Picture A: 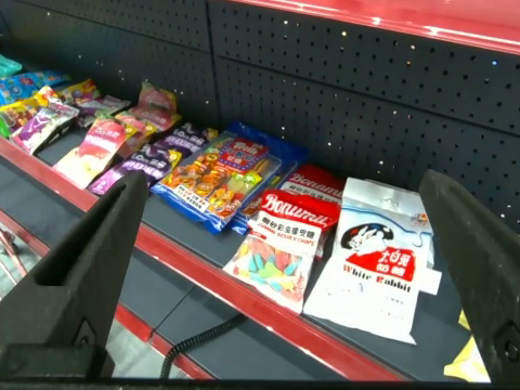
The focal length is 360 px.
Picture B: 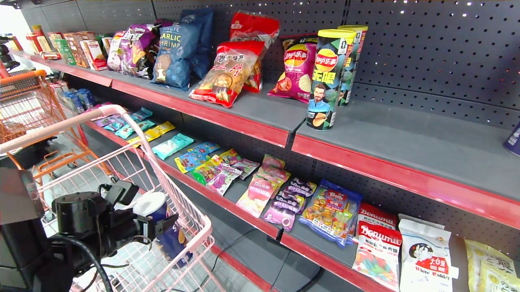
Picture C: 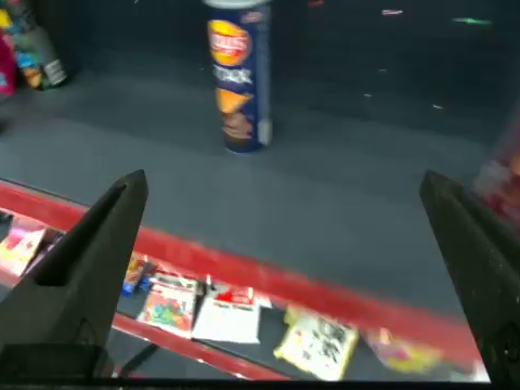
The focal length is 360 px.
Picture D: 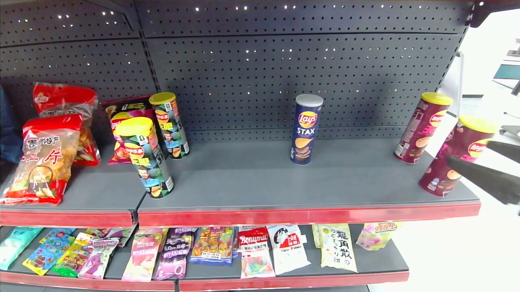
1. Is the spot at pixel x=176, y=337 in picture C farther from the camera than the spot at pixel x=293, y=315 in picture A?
Yes
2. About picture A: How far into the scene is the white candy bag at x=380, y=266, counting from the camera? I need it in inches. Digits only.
19.1
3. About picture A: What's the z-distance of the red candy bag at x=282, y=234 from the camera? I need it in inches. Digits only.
20.8
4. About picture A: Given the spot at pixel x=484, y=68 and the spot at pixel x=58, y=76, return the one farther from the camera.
spot at pixel x=58, y=76
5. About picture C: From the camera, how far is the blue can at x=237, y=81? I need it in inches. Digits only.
16.2
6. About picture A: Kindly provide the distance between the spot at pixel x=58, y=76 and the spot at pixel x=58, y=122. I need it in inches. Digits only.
11.8
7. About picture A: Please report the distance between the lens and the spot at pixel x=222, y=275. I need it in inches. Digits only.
20.6
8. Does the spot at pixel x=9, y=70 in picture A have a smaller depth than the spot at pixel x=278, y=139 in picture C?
No
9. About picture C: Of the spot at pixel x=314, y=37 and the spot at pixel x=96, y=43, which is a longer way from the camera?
spot at pixel x=96, y=43
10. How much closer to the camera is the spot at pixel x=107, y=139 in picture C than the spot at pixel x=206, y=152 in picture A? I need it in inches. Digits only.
5.4
